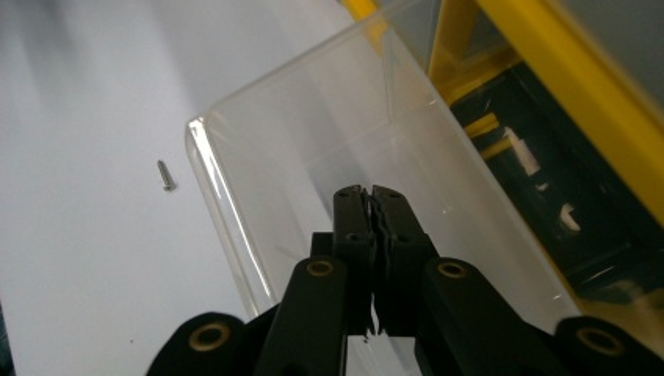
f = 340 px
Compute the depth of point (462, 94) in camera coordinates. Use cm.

18.9

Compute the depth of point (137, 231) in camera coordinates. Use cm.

22.4

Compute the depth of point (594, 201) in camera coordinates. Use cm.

16.8

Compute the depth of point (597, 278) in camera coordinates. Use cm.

16.1

